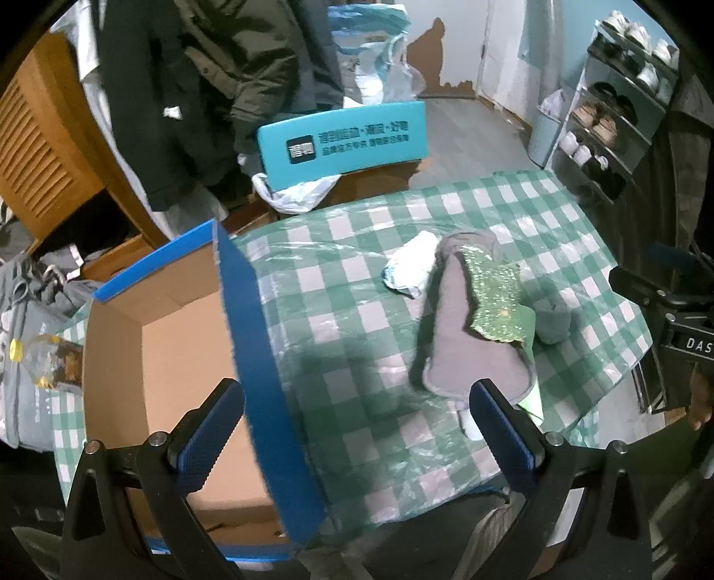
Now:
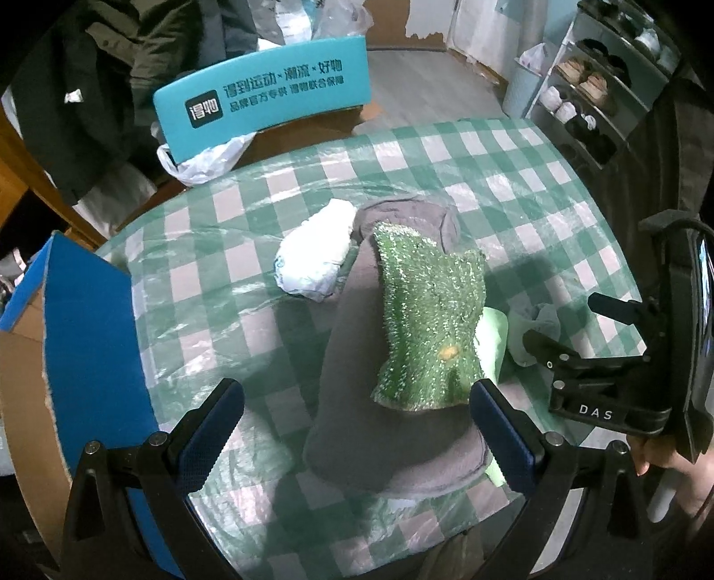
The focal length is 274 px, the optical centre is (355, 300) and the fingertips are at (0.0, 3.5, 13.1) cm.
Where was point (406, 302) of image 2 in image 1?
[482, 283]
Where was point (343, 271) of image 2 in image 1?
[430, 278]
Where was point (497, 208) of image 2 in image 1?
[525, 241]
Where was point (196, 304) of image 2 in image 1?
[321, 295]
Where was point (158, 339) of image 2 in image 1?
[289, 317]
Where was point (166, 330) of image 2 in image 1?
[296, 311]
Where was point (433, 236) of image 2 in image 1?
[489, 254]
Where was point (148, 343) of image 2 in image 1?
[278, 320]
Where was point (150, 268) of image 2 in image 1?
[278, 266]
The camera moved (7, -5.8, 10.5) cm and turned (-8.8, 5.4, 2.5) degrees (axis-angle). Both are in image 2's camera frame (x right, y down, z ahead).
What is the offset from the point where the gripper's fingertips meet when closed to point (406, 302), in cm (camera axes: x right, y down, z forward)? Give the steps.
Same point in image 1: (482, 283)
Lens distortion: small
Corrected for the turn = (482, 283) rotated by (8.8, -5.4, -2.5) degrees = (453, 237)
Parallax in y = 237 - 302 = -65 px
Pixels from centre = 237 - 300 = -63 px
Depth = (focal length · move down - pixels from centre · move ahead) / parallax = (274 · (-5.8) - (-63) · 10.5) / (-65) = (-1589.2 - (-661.5)) / (-65) = -927.7 / (-65) = 14.3 cm
Right of the camera = (x - centre x) · depth / focal length = (406 - 355) · 14.3 / 274 = 2.7 cm
Down from the camera = (y - centre y) · depth / focal length = (302 - 300) · 14.3 / 274 = 0.1 cm
Offset = (right, down, depth) - fingertips = (2.7, 0.1, 14.3) - (0.0, 3.5, 13.1) = (2.7, -3.4, 1.2) cm
If I closed now, would that point be between the fingertips? no
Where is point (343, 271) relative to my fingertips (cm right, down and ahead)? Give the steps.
Same point in image 1: (430, 278)
Lens distortion: too large to triangulate
Depth ≈ 24.1 cm
Right of the camera = (x - centre x) · depth / focal length = (343 - 355) · 24.1 / 274 = -1.1 cm
Down from the camera = (y - centre y) · depth / focal length = (271 - 300) · 24.1 / 274 = -2.6 cm
Offset = (right, down, depth) - fingertips = (-1.1, -2.6, 24.1) - (0.0, 3.5, 13.1) = (-1.1, -6.1, 11.0) cm
If I closed now, would that point be between the fingertips? no
